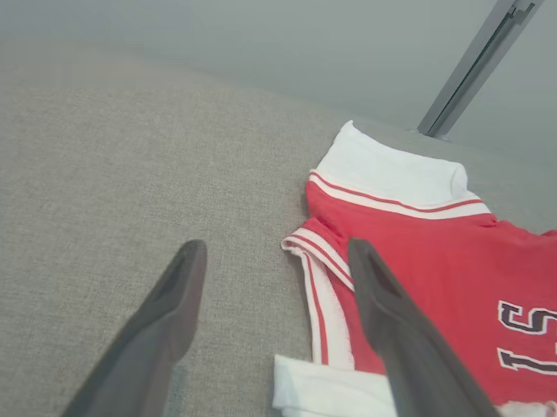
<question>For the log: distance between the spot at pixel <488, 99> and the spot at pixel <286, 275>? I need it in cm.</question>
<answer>66.8</answer>
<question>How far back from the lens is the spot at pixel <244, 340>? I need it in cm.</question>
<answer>17.4</answer>
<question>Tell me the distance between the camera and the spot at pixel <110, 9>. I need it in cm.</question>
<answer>56.4</answer>
